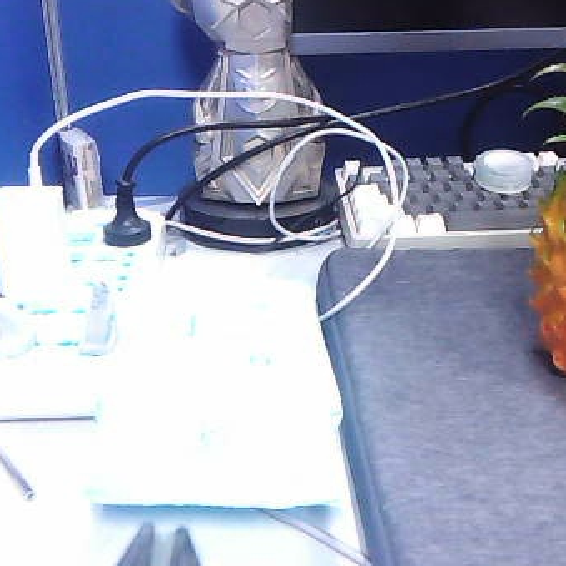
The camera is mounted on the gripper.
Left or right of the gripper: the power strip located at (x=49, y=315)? Left.
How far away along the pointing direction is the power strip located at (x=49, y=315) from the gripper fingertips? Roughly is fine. 32 centimeters.
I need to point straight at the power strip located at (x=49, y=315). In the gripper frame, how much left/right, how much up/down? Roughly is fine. 11 centimeters left, 19 centimeters down.
